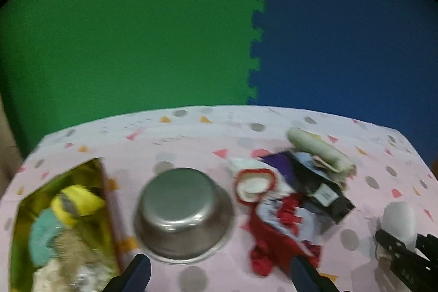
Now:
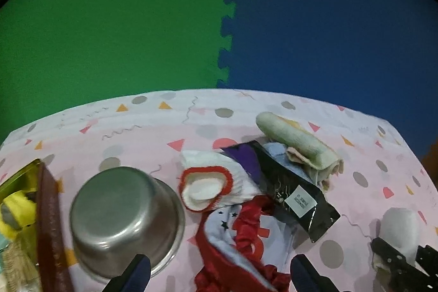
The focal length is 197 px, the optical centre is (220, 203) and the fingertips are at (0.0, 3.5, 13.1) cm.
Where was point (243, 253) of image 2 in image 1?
[286, 232]
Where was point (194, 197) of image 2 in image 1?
[248, 191]
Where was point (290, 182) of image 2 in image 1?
[317, 182]
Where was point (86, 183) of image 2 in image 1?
[152, 180]
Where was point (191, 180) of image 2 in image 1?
[244, 179]
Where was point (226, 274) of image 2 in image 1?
[276, 246]
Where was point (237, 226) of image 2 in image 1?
[280, 214]
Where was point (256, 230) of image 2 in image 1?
[293, 217]
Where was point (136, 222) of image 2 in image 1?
[201, 210]
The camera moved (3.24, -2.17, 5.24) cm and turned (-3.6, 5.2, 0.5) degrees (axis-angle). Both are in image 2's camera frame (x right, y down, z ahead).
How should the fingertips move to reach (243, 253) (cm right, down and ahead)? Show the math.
Match in image 1: (286, 232)
Lens distortion: small
Without the rotation = (286, 232) rotated by (3.6, -5.2, -0.5) degrees = (266, 218)
Shift in y = 218 - 253 = -35 px
Pixels from centre = 218 - 203 = 15 px
Depth = (focal length * move down - pixels from centre * move ahead) / shift = (197 * (-2.17) - 15 * 5.24) / (-35) = (-427.49 - 78.6) / (-35) = -506.09 / (-35) = 14.5 cm
Right of the camera = (x - centre x) * depth / focal length = (243 - 220) * 14.5 / 197 = 1.7 cm
Down from the camera = (y - centre y) * depth / focal length = (253 - 203) * 14.5 / 197 = 3.7 cm
Offset = (right, down, depth) - fingertips = (1.7, 3.7, 14.5) - (0.0, 3.5, 13.1) = (1.7, 0.2, 1.4) cm
If I closed now, would that point be between the fingertips? maybe
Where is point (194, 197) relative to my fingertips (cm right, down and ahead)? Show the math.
Match in image 1: (248, 191)
Lens distortion: small
Without the rotation = (248, 191) rotated by (3.6, -5.2, -0.5) degrees = (230, 178)
Shift in x = 230 - 194 = 36 px
Pixels from centre = 230 - 220 = 10 px
Depth = (focal length * move right - pixels from centre * move ahead) / shift = (197 * 3.24 - 10 * 5.24) / 36 = (638.28 - 52.4) / 36 = 585.88 / 36 = 16.3 cm
Right of the camera = (x - centre x) * depth / focal length = (194 - 220) * 16.3 / 197 = -2.2 cm
Down from the camera = (y - centre y) * depth / focal length = (197 - 203) * 16.3 / 197 = -0.5 cm
Offset = (right, down, depth) - fingertips = (-2.2, -0.5, 16.3) - (0.0, 3.5, 13.1) = (-2.2, -4.0, 3.2) cm
If I closed now, would that point be between the fingertips? no
